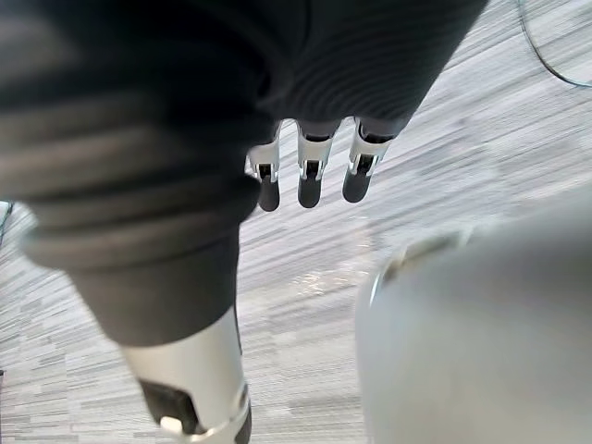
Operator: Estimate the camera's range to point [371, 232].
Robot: The z-distance from the camera to point [371, 232] is 575 mm.
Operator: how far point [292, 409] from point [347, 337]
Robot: Going straight from point [292, 409] to point [347, 337] covers 204 mm.
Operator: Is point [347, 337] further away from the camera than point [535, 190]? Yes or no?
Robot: Yes
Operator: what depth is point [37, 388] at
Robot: From the lens, point [37, 388] is about 1144 mm away.
